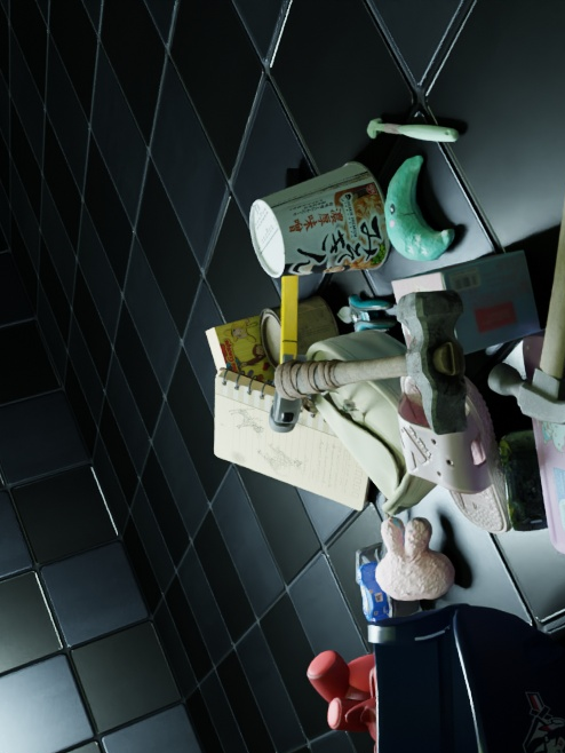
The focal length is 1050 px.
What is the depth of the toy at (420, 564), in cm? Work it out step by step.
Endpoints: (414, 517), (414, 601)
Physical span ≈ 10.2 cm
Span in the image = 601 - 517 = 84 px
Distance from the camera = focal length * physical span / span in the image = 1050 * 10.2 / 84 = 127.5 cm
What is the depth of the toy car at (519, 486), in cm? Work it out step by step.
Endpoints: (512, 432), (529, 531)
Physical span ≈ 9.6 cm
Span in the image = sqrt((529 - 512)^2 + (531 - 432)^2) = 100 px
Distance from the camera = focal length * physical span / span in the image = 1050 * 9.6 / 100 = 100.8 cm
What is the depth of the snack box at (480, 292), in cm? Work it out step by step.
Endpoints: (394, 298), (527, 262)
Physical span ≈ 12.7 cm
Span in the image = sqrt((527 - 394)^2 + (298 - 262)^2) = 138 px
Distance from the camera = focal length * physical span / span in the image = 1050 * 12.7 / 138 = 96.6 cm
